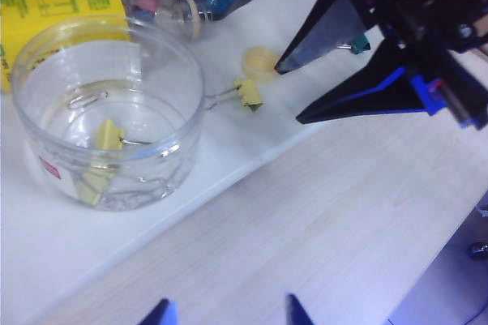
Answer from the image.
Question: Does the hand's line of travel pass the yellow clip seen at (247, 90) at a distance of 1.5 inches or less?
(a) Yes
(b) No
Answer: (a)

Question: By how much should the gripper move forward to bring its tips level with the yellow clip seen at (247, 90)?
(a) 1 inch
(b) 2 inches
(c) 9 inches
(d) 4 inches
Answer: (c)

